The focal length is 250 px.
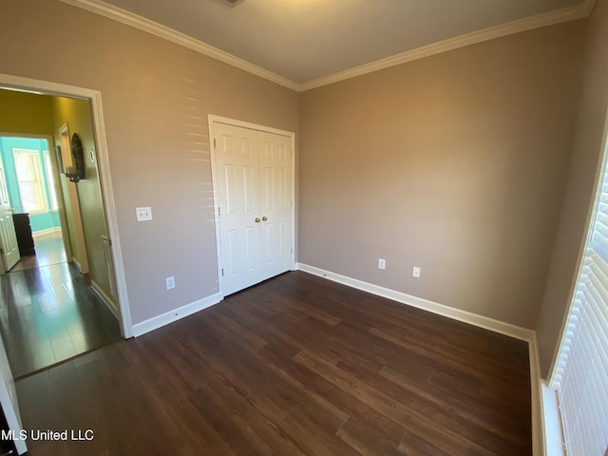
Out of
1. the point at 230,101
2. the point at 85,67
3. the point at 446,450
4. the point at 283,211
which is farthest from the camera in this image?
the point at 283,211

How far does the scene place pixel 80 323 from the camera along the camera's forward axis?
7.97 feet

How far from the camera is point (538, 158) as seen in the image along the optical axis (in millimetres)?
1986

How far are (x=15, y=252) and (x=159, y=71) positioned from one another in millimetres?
4579

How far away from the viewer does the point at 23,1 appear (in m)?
1.53

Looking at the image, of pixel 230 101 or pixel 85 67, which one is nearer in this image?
pixel 85 67

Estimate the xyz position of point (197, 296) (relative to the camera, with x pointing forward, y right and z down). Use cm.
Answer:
(268, -117, 75)

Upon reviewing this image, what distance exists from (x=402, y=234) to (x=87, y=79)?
3.09m

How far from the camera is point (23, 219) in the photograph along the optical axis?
15.5 ft

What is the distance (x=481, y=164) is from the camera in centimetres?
223

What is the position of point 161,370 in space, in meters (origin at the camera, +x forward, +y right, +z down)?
(1.86, -1.08, 1.08)

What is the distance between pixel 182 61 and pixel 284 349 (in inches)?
108

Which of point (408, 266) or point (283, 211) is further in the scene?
point (283, 211)

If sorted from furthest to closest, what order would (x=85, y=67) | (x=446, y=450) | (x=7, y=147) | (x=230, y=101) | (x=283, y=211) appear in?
(x=7, y=147) > (x=283, y=211) > (x=230, y=101) > (x=85, y=67) > (x=446, y=450)

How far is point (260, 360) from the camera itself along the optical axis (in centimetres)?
197

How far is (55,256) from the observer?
451 centimetres

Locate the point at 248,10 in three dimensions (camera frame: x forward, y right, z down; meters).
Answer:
(1.85, -0.42, -1.64)

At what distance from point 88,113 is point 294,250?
2.77 meters

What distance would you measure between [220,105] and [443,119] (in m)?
2.24

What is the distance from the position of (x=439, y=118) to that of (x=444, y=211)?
0.91 m

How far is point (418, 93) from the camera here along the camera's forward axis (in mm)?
2471

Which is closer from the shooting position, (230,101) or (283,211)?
(230,101)

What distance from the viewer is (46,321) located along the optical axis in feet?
8.04
